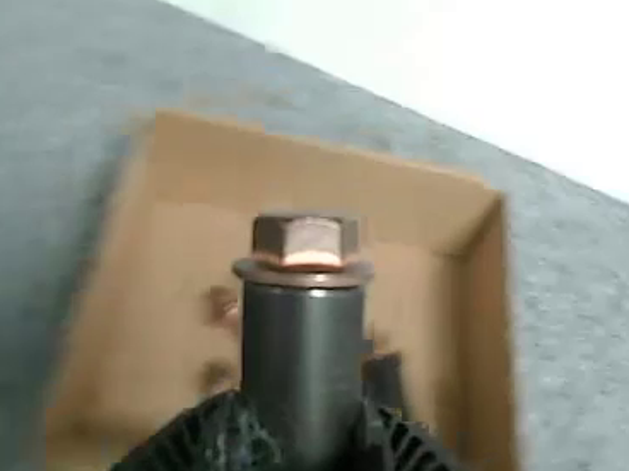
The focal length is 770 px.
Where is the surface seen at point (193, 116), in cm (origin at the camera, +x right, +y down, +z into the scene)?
(-4.9, -4.8, 31.7)

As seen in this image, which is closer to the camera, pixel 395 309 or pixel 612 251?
pixel 395 309

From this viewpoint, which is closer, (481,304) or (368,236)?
(481,304)

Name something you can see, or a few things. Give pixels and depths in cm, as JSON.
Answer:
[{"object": "box", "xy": [288, 161], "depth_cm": 32.9}]

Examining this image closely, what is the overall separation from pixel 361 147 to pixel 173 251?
123 millimetres

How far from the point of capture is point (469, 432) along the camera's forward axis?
1.005 feet

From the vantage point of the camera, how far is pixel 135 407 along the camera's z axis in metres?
0.289

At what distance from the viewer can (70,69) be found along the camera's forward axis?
15.66 inches

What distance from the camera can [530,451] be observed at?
1.020 feet

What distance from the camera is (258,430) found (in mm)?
113

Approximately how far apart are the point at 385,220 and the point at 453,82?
0.344 feet

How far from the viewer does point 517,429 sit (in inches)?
10.50

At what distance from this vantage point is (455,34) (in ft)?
1.290

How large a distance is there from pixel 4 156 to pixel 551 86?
265mm

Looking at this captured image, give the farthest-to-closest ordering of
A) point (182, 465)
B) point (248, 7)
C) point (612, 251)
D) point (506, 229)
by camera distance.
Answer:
1. point (248, 7)
2. point (612, 251)
3. point (506, 229)
4. point (182, 465)

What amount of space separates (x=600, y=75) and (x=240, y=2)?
19.4 cm

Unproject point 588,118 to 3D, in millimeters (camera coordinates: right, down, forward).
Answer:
(141, -60, 396)

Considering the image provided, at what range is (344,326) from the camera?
0.374ft
